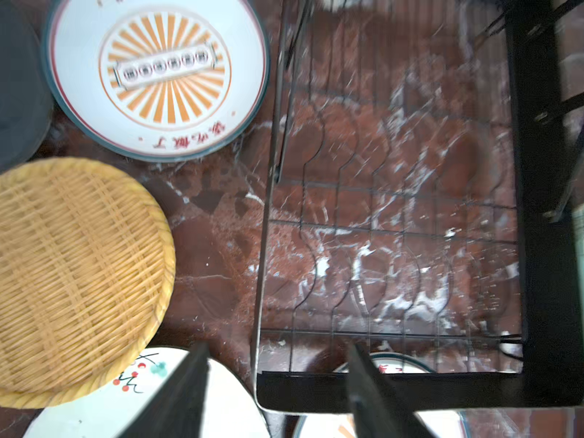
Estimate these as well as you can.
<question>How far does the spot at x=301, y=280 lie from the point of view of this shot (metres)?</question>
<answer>~0.248 m.</answer>
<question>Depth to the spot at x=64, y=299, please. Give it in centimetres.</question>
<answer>~19.0 cm.</answer>
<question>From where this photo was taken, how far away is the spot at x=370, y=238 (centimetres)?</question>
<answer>~26.9 cm.</answer>
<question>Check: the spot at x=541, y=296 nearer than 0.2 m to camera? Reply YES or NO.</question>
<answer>NO.</answer>
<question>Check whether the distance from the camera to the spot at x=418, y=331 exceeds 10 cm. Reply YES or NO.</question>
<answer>YES.</answer>
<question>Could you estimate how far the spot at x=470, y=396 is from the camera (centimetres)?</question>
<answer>~20.8 cm.</answer>
